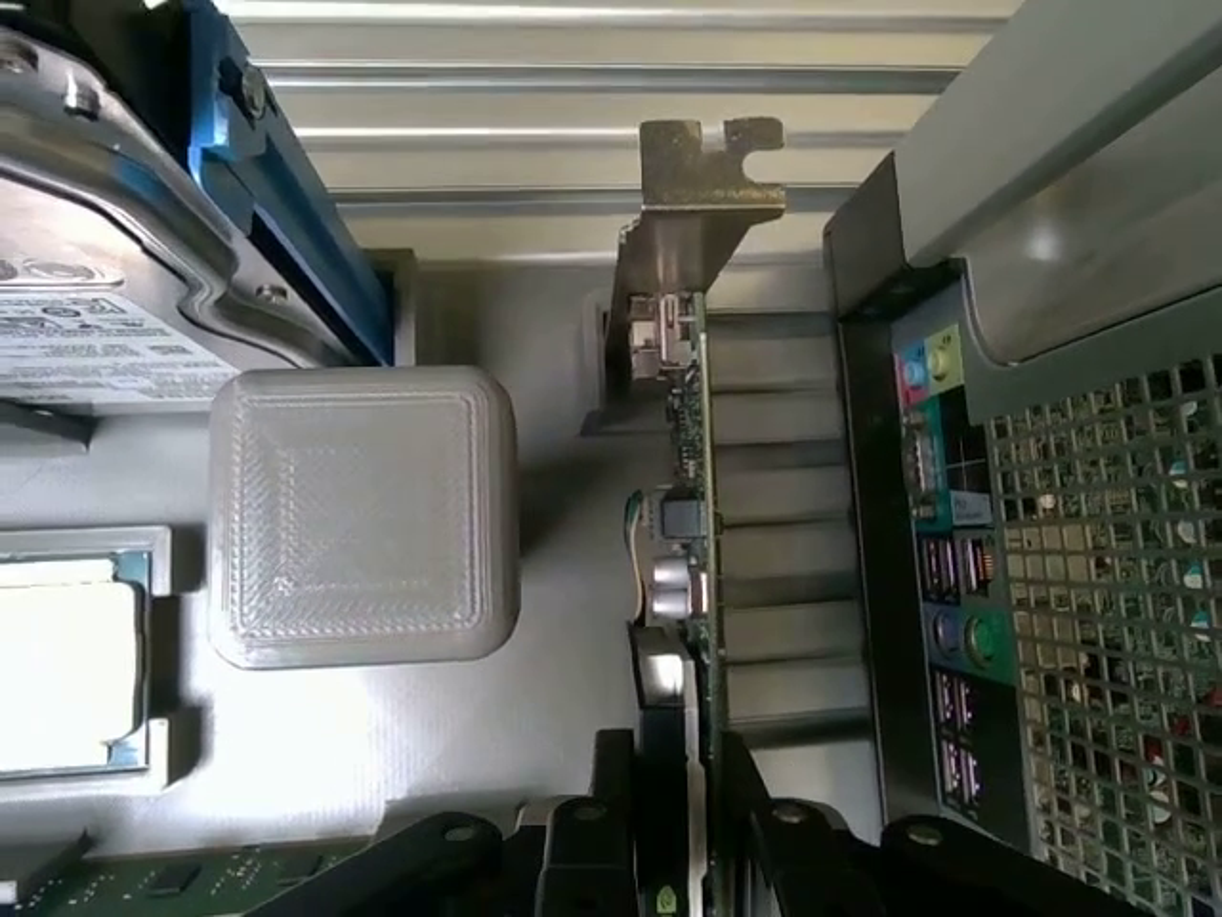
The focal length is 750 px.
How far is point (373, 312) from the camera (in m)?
0.167
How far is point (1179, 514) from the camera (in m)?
0.124
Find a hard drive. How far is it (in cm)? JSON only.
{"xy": [94, 287], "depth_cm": 10.8}
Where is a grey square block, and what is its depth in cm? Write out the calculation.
Position in the image: (363, 516)
Edges: (208, 522), (517, 512)
Span in the image = sqrt((517 - 208)^2 + (522 - 512)^2) = 309 px
Actual span: about 2.9 cm
Distance from the camera = focal length * actual span / span in the image = 750 * 2.9 / 309 = 7.0 cm
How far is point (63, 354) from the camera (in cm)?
14.0
